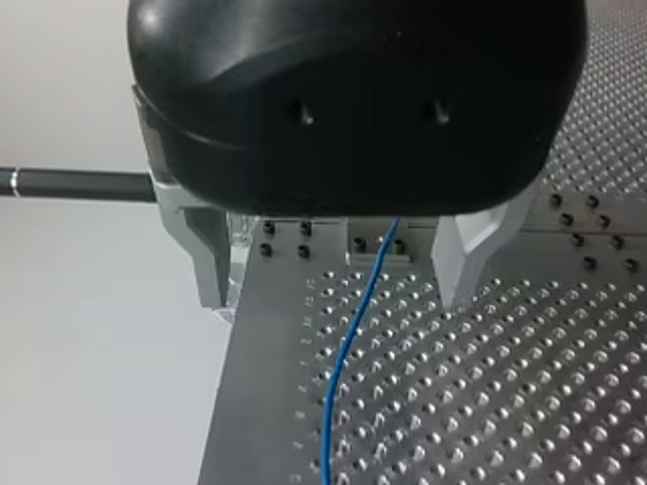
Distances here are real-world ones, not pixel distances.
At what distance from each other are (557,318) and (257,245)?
22.0cm

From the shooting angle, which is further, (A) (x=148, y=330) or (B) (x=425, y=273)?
(A) (x=148, y=330)

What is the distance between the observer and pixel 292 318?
1.346 feet

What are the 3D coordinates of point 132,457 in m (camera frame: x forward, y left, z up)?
(1.037, 0.330, -0.372)

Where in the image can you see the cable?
(344, 354)

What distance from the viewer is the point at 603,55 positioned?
85.6 centimetres

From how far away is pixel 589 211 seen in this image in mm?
532

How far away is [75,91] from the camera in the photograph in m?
1.686

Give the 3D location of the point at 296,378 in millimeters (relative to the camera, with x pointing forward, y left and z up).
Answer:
(366, 16, -82)

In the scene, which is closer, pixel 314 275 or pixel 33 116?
pixel 314 275

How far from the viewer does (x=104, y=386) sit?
1166mm

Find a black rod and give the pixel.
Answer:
[7, 182]

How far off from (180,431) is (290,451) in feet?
2.729

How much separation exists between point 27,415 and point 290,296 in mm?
898

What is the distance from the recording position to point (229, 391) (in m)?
0.356

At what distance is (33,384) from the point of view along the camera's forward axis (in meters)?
1.162

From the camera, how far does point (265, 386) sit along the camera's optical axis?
0.360 m

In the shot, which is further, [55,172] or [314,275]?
[55,172]

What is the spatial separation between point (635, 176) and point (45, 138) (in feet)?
5.361
